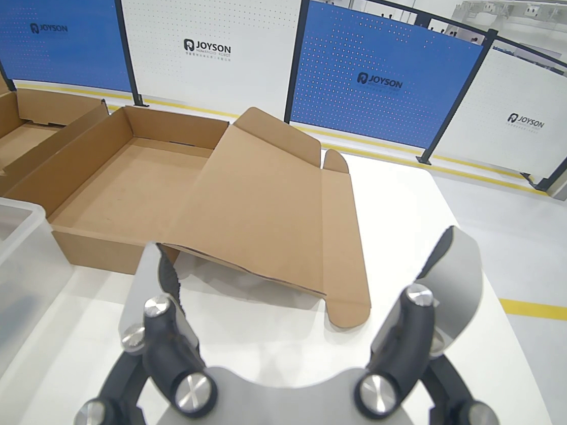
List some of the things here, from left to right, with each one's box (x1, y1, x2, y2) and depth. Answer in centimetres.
1. open cardboard box: [6, 107, 370, 328]; 36.4 cm
2. blue partition panel: [291, 2, 482, 148]; 202.2 cm

